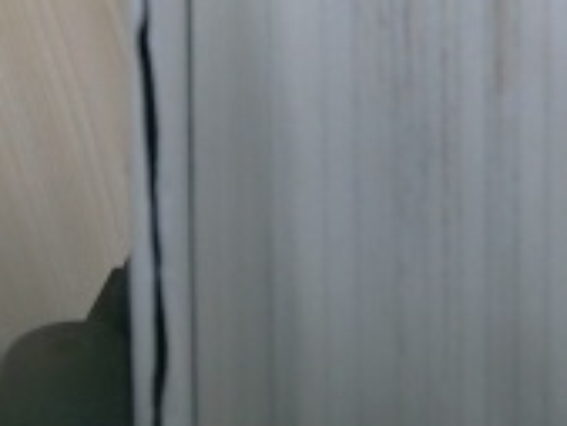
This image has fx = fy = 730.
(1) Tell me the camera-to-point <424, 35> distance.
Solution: 2.4 inches.
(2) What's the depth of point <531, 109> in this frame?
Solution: 2.3 inches.
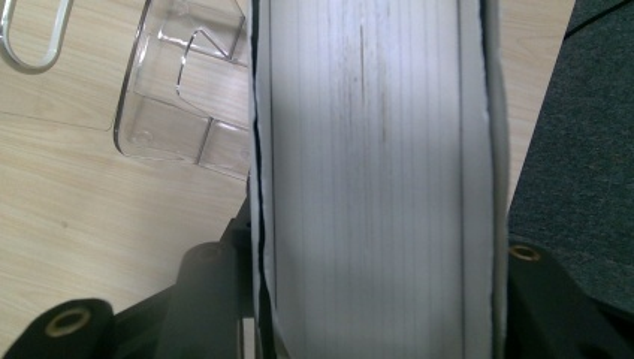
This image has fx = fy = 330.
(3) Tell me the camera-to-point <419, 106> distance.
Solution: 2.4 inches.
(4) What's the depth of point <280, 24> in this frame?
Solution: 2.5 inches.
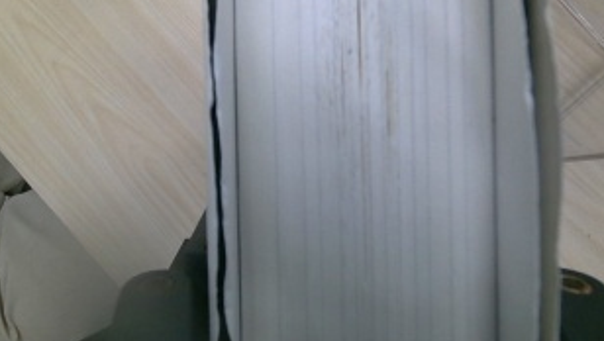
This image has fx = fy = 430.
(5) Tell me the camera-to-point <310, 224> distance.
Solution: 2.5 inches.
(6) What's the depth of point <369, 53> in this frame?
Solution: 2.5 inches.
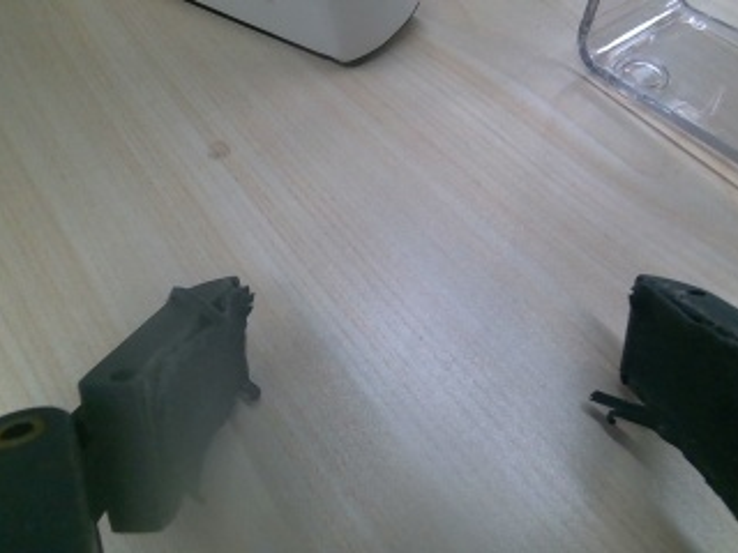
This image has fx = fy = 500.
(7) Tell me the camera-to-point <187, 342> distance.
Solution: 2.8 inches.
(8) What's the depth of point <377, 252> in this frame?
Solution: 4.6 inches.
